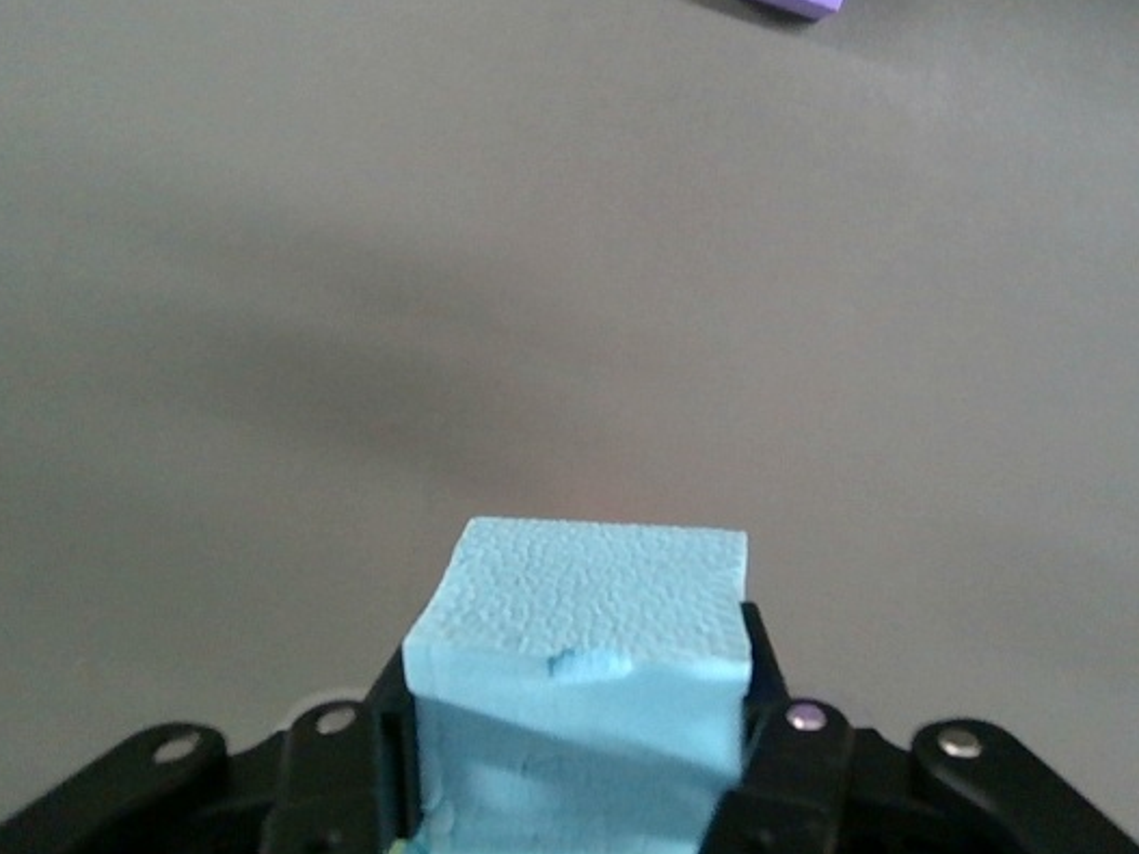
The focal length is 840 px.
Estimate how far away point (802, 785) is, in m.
0.10
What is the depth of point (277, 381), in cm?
53.6
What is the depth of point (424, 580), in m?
0.57
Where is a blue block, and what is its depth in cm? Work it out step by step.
Pixel: (575, 651)
Edges: (418, 696), (740, 705)
Span in the image = √((740 - 418)² + (705 - 696)²) = 322 px
Real span ≈ 4.9 cm
Depth = focal length · real span / span in the image = 840 · 4.9 / 322 = 12.8 cm
